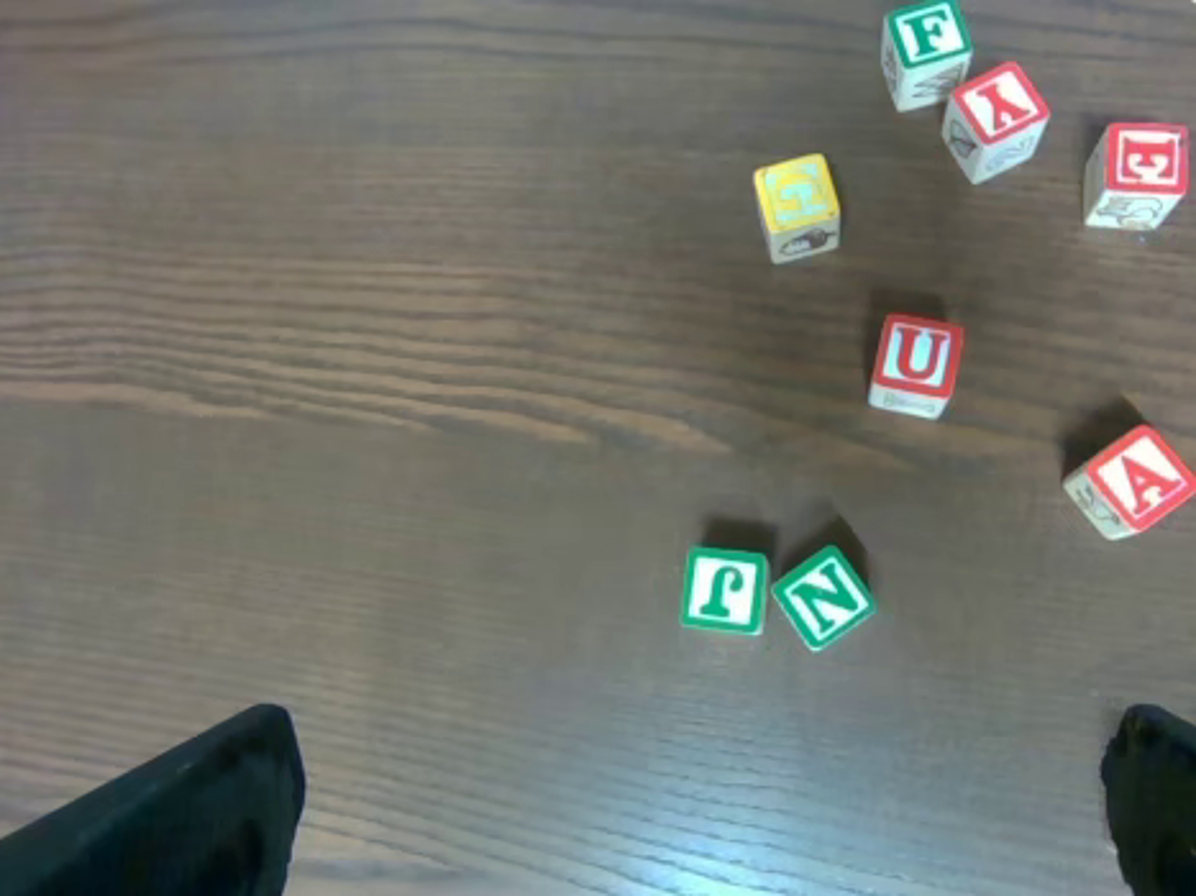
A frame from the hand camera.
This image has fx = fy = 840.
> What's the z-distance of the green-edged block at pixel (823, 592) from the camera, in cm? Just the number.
30.9
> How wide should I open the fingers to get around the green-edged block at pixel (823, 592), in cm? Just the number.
2.9
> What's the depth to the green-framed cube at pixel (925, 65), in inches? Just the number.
13.7
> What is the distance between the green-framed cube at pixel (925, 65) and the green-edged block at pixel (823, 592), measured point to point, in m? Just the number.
0.225
